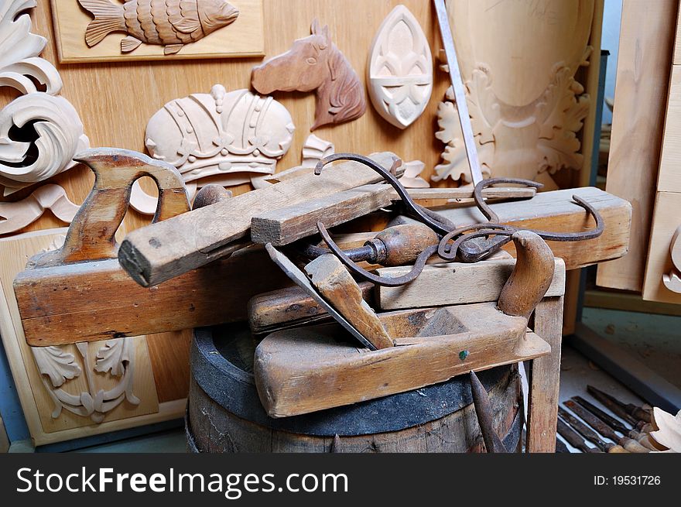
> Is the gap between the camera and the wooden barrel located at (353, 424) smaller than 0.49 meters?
Nope.
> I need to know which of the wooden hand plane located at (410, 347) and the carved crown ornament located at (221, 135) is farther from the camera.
The carved crown ornament.
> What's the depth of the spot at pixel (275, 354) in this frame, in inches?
Approx. 32.4 inches.
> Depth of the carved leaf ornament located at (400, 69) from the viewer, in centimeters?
Approx. 125.2 centimeters.
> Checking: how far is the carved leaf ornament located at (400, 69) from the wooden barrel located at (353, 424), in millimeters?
Approx. 584 millimeters.
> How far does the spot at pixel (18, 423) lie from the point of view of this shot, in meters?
Approx. 1.296 meters.
